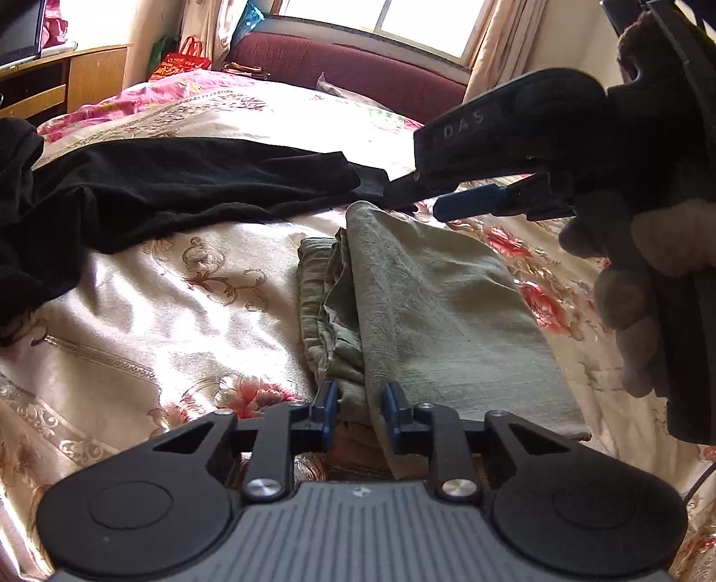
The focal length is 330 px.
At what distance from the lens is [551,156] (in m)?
0.10

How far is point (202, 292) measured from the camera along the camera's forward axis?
0.23m

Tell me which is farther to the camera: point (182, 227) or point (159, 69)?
point (159, 69)

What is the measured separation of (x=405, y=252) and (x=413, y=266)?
0.01 metres

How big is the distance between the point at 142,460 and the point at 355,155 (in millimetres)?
603

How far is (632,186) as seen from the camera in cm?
9.0

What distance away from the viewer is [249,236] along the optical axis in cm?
27.9

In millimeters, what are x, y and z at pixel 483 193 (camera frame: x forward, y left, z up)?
(187, -74, 73)

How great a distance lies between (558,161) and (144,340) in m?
0.23

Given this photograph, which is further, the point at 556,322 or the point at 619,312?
the point at 556,322

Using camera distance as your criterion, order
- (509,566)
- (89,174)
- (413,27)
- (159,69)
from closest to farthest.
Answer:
(509,566) < (89,174) < (159,69) < (413,27)

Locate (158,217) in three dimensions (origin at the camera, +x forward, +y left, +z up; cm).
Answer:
(24.7, 17.9, 8.3)

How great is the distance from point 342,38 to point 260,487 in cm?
248.7

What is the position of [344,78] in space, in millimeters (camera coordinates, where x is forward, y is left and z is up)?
(1759, 115, 1489)

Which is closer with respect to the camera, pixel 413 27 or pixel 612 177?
pixel 612 177

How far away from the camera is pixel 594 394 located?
0.958 feet

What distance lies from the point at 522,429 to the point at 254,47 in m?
2.42

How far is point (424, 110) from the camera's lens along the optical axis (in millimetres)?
1891

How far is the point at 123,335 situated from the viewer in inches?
6.64

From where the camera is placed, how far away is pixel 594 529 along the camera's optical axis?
4.1 centimetres

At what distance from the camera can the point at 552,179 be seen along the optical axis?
0.385 ft

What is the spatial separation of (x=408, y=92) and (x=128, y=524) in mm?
2335

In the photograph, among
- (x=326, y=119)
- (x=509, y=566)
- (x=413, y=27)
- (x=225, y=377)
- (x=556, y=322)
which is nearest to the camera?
(x=509, y=566)
